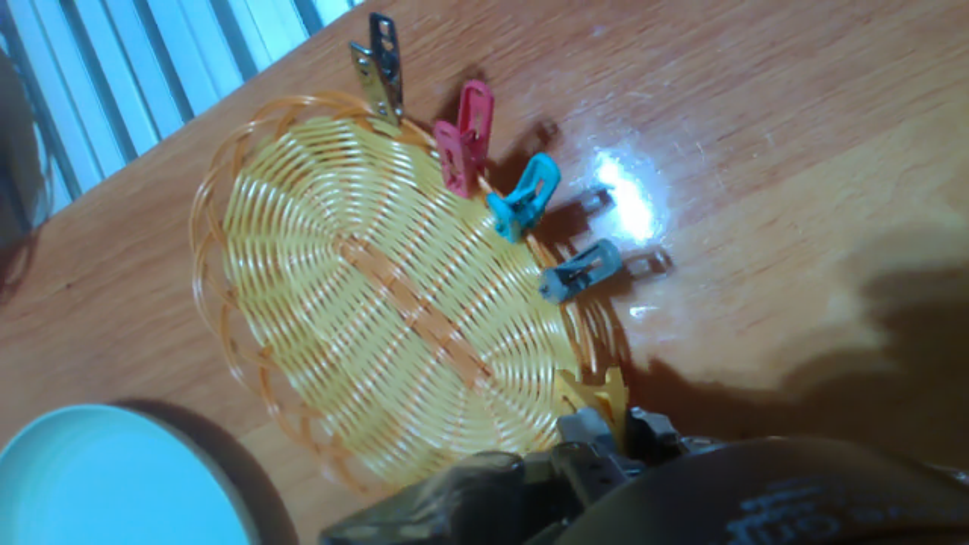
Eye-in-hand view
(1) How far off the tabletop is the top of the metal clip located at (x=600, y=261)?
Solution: It reaches 2.8 inches.
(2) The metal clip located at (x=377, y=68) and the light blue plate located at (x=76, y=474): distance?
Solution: My estimate is 12.5 inches.
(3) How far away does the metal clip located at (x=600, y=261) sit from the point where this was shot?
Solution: Somewhere near 9.6 inches.
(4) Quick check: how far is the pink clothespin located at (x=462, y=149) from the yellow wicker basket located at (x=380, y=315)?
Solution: The distance is about 4.5 inches.
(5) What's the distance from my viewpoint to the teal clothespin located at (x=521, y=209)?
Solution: The teal clothespin located at (x=521, y=209) sits about 9.8 inches away.
